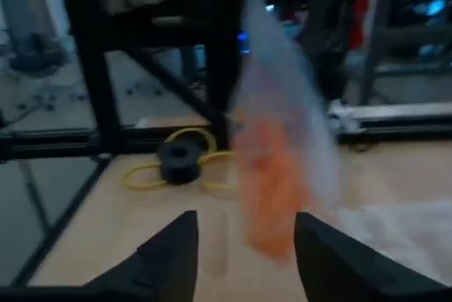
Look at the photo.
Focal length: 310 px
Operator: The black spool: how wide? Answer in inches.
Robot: A grasp on the black spool requires a jaw opening of about 2.1 inches.
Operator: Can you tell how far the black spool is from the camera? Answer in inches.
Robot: The distance from the camera to the black spool is 18.6 inches.
